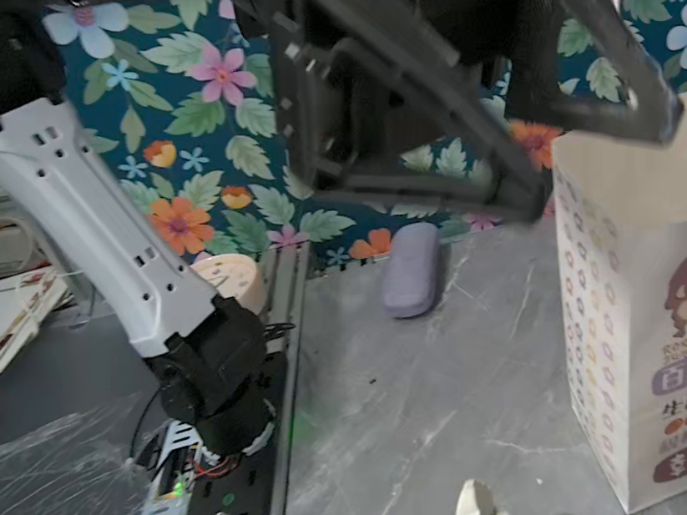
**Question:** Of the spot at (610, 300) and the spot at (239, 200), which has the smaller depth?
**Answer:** spot at (610, 300)

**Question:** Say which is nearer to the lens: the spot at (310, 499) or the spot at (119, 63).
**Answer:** spot at (310, 499)

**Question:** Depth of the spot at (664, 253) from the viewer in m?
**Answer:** 0.274

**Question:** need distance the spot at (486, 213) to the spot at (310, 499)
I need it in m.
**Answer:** 0.446

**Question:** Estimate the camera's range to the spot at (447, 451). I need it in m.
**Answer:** 0.518

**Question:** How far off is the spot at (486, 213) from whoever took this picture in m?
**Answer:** 0.143

